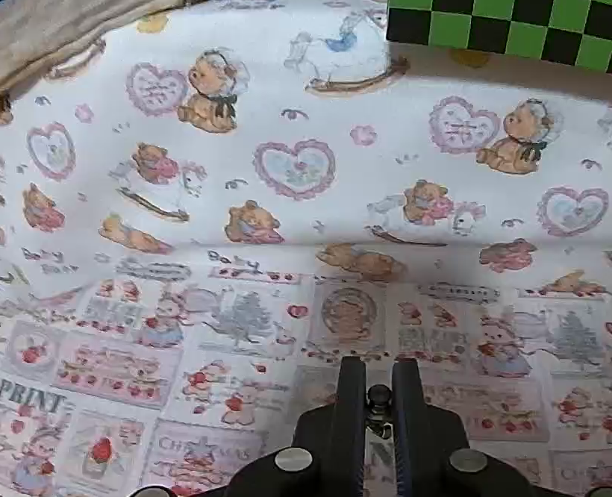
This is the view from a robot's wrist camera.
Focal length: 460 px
For the point at [33, 480] and the point at [426, 1], whose distance to the camera is larger?
=> the point at [33, 480]
How far is the dark knob at pixel [379, 398] from where the picture was taken?
=> 0.117 meters
I'd like the distance from the camera to the point at [421, 256].
=> 0.231 meters
Is the point at [602, 245] in excess of 0.1 meters from the lens?
=> yes
How far off is the point at [319, 363] from whoever took this picture?
=> 0.210 meters
